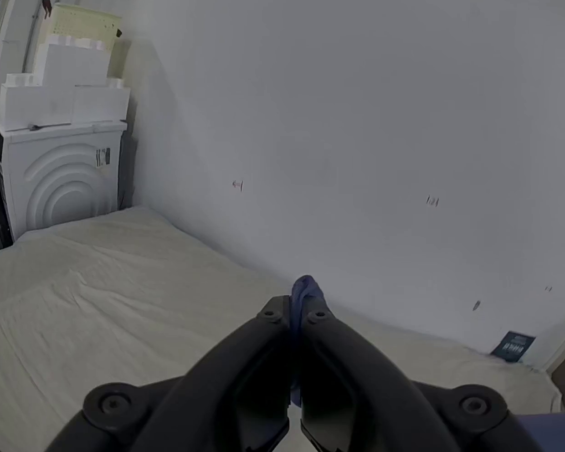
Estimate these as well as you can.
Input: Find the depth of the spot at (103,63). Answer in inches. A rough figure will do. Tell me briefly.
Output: Measured from the camera, the spot at (103,63) is 29in away.
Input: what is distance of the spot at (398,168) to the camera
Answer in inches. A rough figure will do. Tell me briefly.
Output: Relative to the camera, the spot at (398,168) sits at a depth of 28in.
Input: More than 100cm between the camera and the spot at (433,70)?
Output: No
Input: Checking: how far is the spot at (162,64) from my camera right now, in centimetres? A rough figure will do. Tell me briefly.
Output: In camera coordinates, the spot at (162,64) has a depth of 92cm.
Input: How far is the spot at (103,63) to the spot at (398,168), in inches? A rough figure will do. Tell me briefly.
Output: Taking depth into account, the spot at (103,63) and the spot at (398,168) are 47in apart.
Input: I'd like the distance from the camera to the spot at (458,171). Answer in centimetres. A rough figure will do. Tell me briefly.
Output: The spot at (458,171) is at a depth of 63cm.
